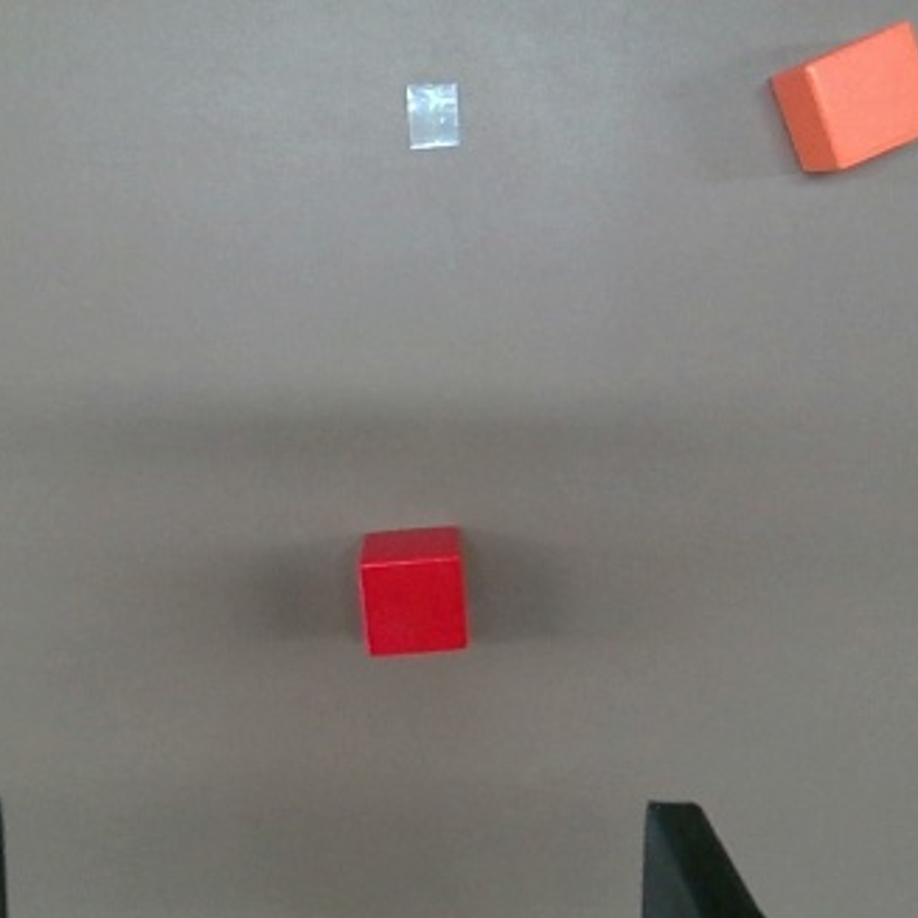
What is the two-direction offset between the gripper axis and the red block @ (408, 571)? right by 16mm, down by 42mm
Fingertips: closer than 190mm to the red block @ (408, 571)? no
